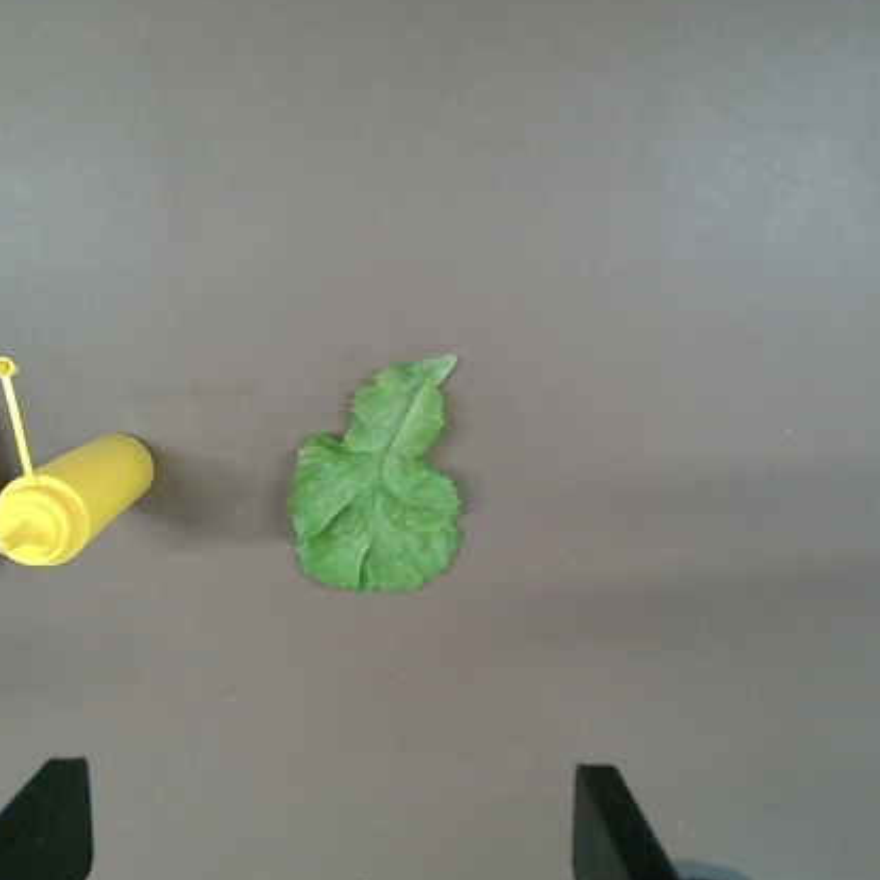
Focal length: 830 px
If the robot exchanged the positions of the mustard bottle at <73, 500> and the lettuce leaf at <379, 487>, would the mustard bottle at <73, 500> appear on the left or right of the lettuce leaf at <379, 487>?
right
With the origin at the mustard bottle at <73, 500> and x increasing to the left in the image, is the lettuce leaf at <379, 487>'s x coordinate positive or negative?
negative
